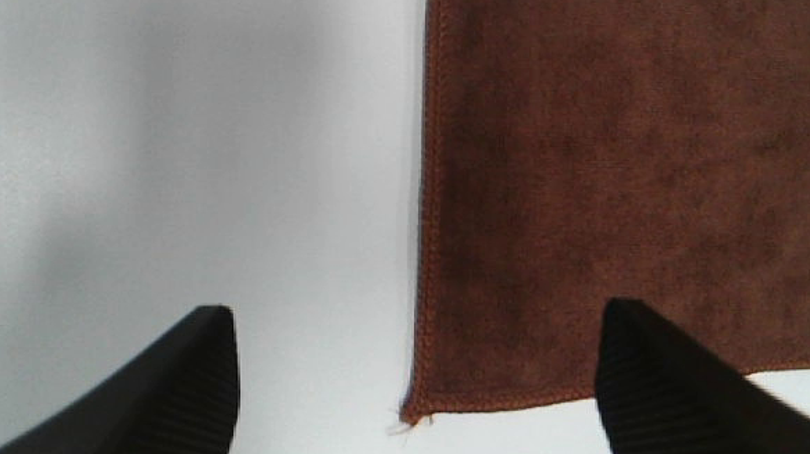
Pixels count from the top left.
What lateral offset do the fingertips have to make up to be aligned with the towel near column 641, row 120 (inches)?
For the towel near column 641, row 120: 2.9 inches to the right.
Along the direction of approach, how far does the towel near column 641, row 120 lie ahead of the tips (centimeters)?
Close to 10.5 centimeters.
